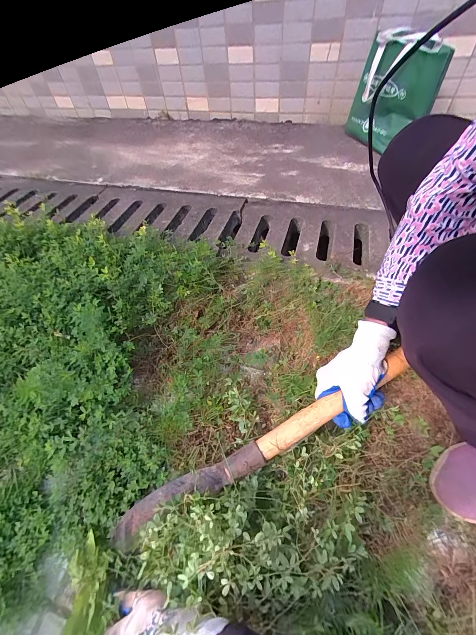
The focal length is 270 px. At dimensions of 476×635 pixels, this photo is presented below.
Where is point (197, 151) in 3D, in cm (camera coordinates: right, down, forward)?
(-15.1, -61.6, 102.0)

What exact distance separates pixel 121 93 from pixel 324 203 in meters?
1.107

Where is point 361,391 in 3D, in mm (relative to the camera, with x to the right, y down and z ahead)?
(158, 94, 351)

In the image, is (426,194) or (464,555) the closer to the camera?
(426,194)

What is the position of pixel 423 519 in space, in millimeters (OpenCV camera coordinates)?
(238, 259, 352)

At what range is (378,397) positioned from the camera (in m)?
0.368

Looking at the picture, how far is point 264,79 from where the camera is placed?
40.64 inches

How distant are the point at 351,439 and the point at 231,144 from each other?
107.1 cm

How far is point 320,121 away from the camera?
1069mm

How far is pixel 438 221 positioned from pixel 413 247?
3.3 centimetres

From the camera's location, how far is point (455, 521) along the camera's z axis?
14.07 inches

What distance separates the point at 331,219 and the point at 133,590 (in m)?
0.825

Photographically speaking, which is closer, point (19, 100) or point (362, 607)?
point (362, 607)

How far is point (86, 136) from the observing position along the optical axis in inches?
46.12

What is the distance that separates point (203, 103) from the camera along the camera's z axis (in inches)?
47.13

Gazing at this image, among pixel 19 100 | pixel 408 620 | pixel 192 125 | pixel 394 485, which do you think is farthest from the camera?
pixel 19 100

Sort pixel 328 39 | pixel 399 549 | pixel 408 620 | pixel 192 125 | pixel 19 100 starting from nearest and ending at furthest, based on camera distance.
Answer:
1. pixel 408 620
2. pixel 399 549
3. pixel 328 39
4. pixel 192 125
5. pixel 19 100

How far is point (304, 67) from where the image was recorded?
3.411 ft

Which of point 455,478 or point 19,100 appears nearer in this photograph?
point 455,478

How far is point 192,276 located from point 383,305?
0.356m

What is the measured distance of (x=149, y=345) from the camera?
1.707ft

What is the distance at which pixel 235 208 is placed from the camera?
0.813 m

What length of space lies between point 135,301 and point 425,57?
956 millimetres
